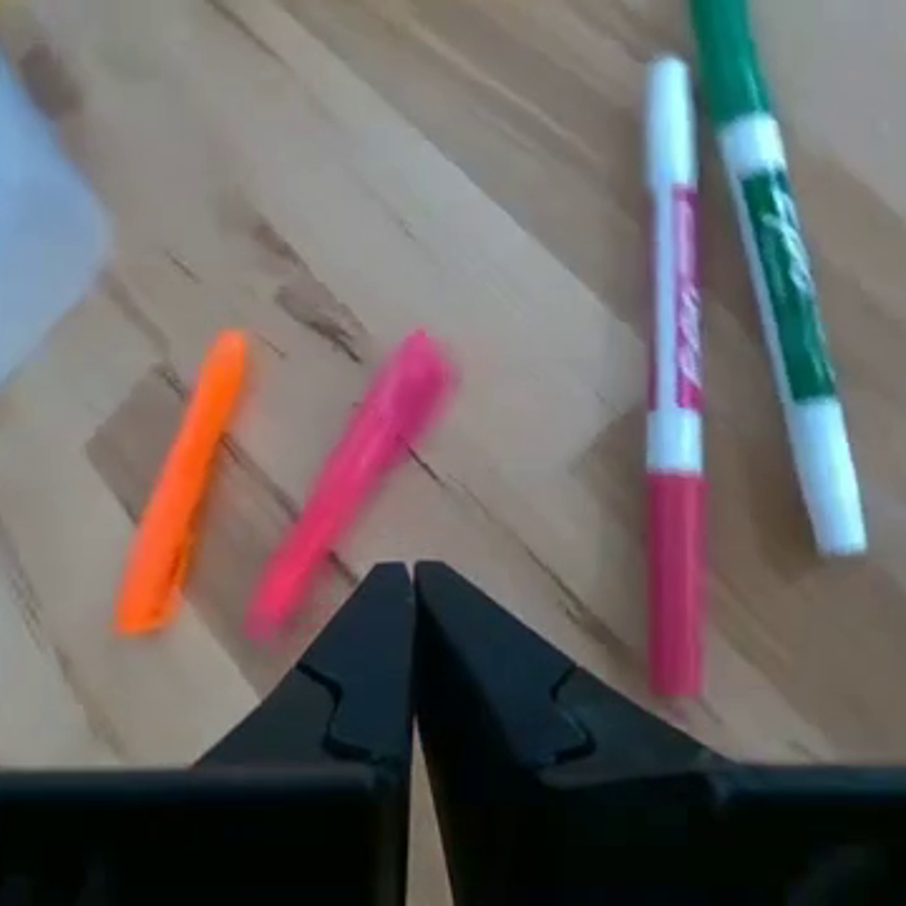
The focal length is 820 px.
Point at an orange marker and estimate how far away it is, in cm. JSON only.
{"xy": [159, 557], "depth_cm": 22.2}
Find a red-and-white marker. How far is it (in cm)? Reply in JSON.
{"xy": [673, 162], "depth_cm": 17.4}
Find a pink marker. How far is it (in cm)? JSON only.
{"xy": [411, 386], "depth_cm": 19.9}
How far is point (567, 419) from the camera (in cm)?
18.8
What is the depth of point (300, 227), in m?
0.220
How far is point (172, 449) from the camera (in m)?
0.232
